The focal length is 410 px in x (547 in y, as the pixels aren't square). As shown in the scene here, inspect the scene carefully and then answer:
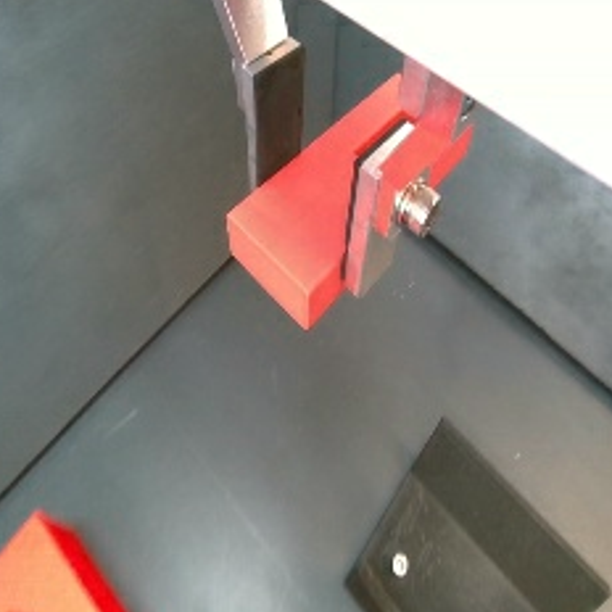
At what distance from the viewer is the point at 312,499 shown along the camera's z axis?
30.4cm

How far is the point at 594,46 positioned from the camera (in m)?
0.060

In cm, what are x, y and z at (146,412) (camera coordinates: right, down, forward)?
(-12.8, 6.4, 32.5)

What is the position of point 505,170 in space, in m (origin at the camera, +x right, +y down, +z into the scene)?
(0.170, -0.087, 0.357)

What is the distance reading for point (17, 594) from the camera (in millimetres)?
230

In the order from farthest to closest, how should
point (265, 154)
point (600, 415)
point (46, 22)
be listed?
point (600, 415), point (46, 22), point (265, 154)

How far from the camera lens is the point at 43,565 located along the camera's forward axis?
0.236 m

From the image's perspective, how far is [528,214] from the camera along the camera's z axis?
352 mm

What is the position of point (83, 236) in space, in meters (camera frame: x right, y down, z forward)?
(-0.169, -0.040, 0.305)

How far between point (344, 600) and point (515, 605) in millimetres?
112

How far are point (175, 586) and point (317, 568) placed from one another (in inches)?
3.87

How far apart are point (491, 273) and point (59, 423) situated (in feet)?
1.208

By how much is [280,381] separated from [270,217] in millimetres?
207

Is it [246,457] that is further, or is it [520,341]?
[520,341]

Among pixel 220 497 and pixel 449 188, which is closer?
pixel 220 497

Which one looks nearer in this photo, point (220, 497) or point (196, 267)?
point (220, 497)

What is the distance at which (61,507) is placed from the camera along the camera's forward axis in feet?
0.969

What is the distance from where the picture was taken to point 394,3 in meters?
0.078

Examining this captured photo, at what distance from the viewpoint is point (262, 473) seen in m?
0.310

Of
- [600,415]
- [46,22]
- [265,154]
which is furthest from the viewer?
[600,415]

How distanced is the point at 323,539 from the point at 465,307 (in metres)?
0.195

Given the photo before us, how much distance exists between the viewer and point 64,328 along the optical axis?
0.999 ft
